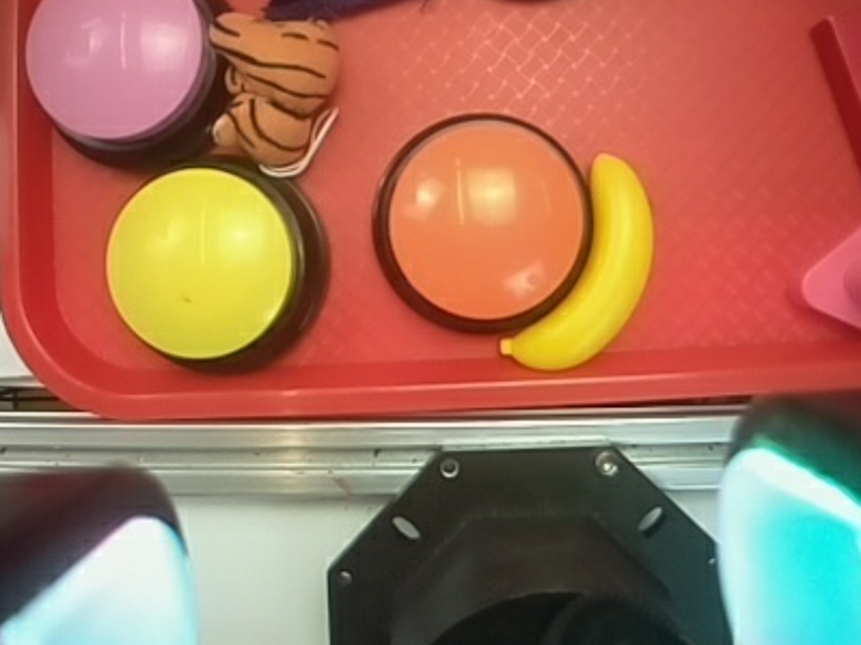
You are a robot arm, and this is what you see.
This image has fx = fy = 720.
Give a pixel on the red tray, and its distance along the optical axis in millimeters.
(674, 72), 294 mm
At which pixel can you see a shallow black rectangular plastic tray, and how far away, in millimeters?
I don't see the shallow black rectangular plastic tray anywhere in the frame.
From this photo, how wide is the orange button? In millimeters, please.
78 mm
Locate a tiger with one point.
(272, 85)
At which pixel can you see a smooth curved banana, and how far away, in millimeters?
(598, 272), 270 mm
